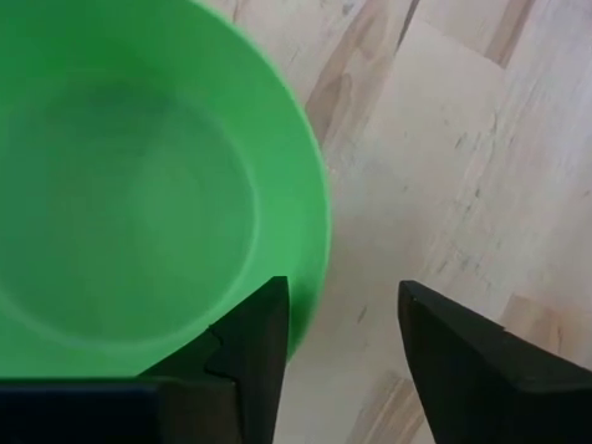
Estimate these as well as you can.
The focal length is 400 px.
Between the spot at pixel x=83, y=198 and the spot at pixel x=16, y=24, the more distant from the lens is the spot at pixel x=83, y=198.
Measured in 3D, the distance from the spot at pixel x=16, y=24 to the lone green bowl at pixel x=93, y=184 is 4.7 centimetres.
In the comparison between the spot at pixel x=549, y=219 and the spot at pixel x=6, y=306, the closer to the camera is the spot at pixel x=6, y=306.
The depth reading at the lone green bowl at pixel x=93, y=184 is 13.0 centimetres.
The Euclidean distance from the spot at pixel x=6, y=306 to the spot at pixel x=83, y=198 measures 4.0 centimetres.
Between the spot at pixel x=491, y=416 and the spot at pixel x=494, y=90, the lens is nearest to the spot at pixel x=491, y=416.
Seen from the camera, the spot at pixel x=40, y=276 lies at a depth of 12.8 centimetres.
